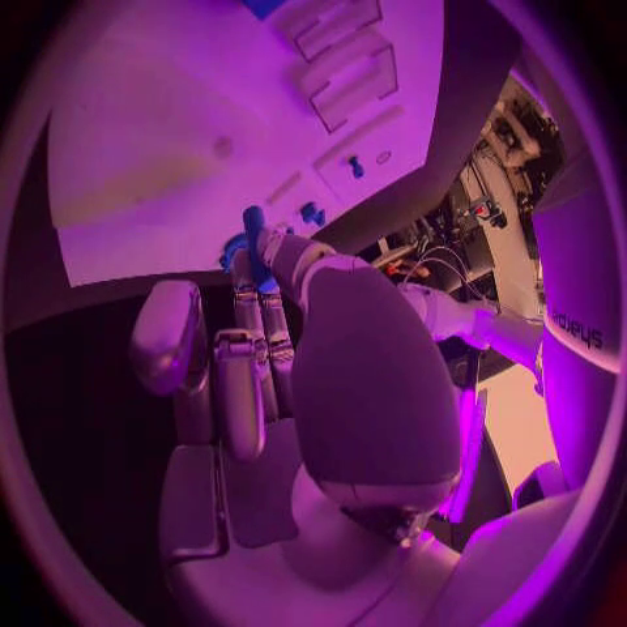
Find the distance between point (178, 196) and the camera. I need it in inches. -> 4.7
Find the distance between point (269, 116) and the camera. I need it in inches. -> 4.0
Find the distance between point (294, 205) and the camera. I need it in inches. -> 9.1
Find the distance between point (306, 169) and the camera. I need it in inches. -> 6.9
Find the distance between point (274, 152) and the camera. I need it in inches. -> 5.4
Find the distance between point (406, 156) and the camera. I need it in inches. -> 8.0
